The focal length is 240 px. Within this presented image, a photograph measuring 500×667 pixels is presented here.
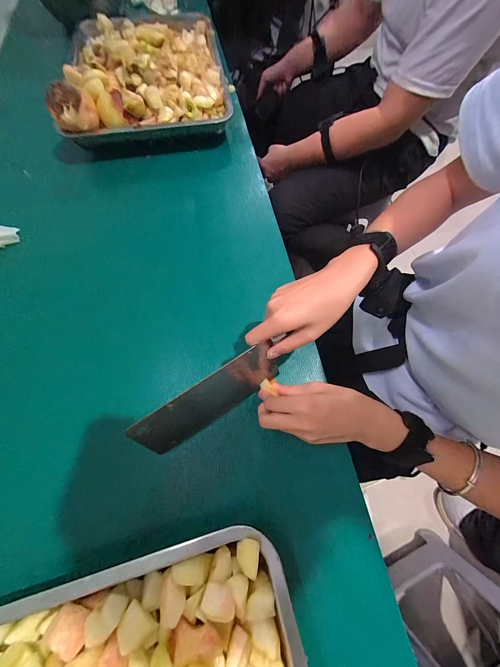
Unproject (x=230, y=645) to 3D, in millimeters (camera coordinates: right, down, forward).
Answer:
(-17, 282, 225)

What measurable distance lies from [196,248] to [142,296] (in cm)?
12.2

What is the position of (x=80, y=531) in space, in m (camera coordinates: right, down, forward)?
(-0.198, 0.231, 0.291)

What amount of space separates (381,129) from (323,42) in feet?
1.323

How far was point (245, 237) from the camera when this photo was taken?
1.384 ft

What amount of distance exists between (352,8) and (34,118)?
83.8 cm

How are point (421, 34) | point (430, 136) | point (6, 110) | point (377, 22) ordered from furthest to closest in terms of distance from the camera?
1. point (377, 22)
2. point (430, 136)
3. point (6, 110)
4. point (421, 34)

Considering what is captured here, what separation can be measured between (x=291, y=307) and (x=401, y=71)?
2.003ft

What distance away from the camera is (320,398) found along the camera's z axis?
0.862 ft

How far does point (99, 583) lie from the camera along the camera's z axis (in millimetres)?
224

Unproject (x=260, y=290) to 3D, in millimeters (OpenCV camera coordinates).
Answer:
(18, -72, 392)

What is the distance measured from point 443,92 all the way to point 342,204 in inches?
10.76

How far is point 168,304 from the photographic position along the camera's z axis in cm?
39.9

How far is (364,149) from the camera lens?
0.601 m

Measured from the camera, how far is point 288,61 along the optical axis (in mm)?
731

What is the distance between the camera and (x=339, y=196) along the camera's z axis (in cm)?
66.8

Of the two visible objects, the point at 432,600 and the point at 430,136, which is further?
the point at 432,600

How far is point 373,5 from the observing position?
2.072ft

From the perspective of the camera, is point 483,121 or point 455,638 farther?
point 455,638

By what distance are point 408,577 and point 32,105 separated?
1.552 meters

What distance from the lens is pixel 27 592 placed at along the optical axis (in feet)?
0.853

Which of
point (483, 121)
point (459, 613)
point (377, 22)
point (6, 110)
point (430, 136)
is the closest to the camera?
point (483, 121)

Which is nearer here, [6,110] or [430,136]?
[6,110]
